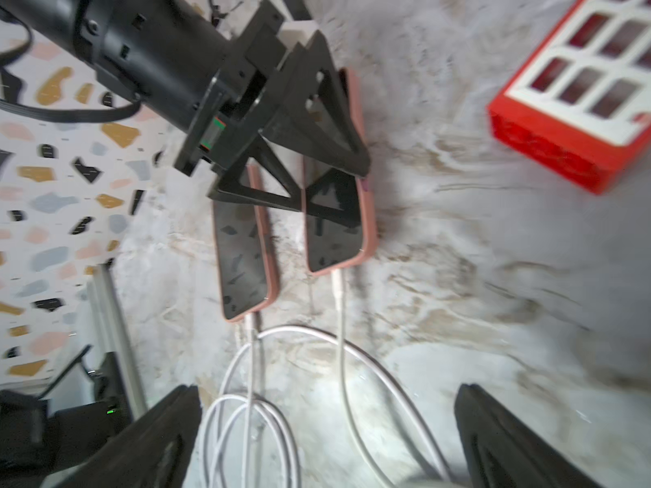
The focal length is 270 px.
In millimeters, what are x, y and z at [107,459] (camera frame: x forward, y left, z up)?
(64, 50, -46)

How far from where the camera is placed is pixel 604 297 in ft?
0.423

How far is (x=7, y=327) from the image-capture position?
1.710 feet

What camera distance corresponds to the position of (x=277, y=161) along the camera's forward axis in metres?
0.232

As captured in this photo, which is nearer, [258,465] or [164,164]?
[258,465]

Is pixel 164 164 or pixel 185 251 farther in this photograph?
pixel 164 164

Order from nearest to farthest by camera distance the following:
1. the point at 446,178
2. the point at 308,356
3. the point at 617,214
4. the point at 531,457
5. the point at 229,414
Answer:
the point at 531,457, the point at 617,214, the point at 446,178, the point at 308,356, the point at 229,414

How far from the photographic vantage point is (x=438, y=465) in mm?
156

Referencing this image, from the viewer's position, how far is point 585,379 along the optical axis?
0.128 m

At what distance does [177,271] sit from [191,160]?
244mm

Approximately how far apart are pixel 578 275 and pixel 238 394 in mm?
264

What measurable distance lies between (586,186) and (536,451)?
0.438ft

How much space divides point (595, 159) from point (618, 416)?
0.107 meters

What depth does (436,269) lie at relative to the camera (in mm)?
176

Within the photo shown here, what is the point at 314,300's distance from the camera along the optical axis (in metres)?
0.229

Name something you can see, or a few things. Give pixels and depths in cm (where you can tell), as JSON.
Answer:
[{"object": "phone", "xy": [335, 237], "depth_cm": 20.7}, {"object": "cable", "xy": [340, 305]}]

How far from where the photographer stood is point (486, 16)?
187 mm

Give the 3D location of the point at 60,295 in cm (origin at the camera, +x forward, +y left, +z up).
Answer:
(55.1, 52.6, -9.4)
